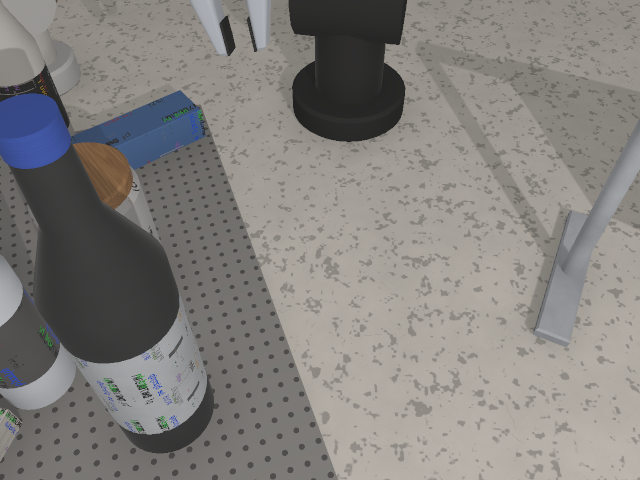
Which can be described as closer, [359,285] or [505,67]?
[359,285]

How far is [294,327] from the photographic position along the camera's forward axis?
20.81 inches

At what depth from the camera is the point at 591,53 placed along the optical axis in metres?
0.805

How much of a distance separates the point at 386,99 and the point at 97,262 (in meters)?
0.469

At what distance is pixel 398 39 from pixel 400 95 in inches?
3.87

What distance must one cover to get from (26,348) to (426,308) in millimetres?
336

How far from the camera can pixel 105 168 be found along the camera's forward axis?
45.2 centimetres

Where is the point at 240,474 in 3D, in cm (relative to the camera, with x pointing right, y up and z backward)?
(-6.1, -18.0, -44.4)

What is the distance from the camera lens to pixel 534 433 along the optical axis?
0.465 m

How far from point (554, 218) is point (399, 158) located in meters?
0.181

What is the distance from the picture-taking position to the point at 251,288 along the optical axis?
1.816ft

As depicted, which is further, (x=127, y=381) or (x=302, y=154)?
(x=302, y=154)

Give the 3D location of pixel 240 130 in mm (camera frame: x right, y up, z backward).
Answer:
(-97, 133, -704)

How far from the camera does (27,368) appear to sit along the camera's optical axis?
437mm

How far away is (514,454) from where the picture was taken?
455 millimetres

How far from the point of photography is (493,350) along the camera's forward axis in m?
0.513
